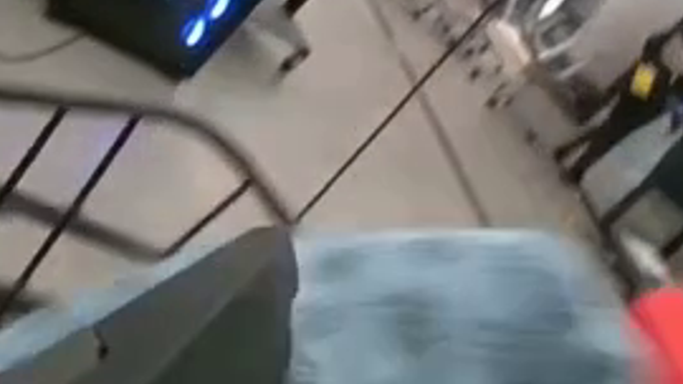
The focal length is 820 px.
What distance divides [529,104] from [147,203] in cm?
310.1

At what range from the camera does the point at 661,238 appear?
14.587ft

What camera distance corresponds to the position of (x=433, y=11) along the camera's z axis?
465.9 centimetres

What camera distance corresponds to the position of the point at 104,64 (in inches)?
94.74

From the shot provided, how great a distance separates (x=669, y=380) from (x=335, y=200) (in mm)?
2358

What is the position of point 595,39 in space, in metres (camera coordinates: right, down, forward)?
(1.515, -0.906, 4.684)

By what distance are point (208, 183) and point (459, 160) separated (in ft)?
5.260

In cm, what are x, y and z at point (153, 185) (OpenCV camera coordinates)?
(-51.0, -2.3, 234.7)

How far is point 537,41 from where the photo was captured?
4.820 meters

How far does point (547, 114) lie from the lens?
190.84 inches

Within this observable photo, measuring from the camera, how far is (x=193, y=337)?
7.7 cm

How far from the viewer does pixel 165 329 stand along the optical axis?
0.256ft

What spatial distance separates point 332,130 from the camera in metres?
3.109

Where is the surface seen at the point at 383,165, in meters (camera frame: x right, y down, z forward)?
(0.168, -0.105, 3.175)

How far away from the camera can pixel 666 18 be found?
4.521m
